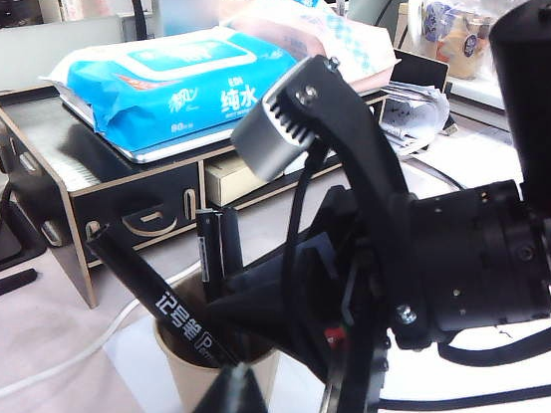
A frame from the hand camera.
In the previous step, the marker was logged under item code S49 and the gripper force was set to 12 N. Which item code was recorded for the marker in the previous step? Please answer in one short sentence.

The marker was recorded under item code S49.

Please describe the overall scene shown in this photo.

A black robotic gripper reaches toward black markers standing in a light-coloured cup on a table. Behind the cup is a dark desktop organiser with drawers, and a blue and white pack lies on top of it. Papers, cables and other packaged items are visible in the background.

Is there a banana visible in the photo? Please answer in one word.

No

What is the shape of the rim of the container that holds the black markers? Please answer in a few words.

Round

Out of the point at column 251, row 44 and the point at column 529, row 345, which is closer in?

The point at column 529, row 345

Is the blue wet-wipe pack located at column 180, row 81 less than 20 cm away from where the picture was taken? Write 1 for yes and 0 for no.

0

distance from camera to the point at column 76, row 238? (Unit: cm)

Around 33.0 cm

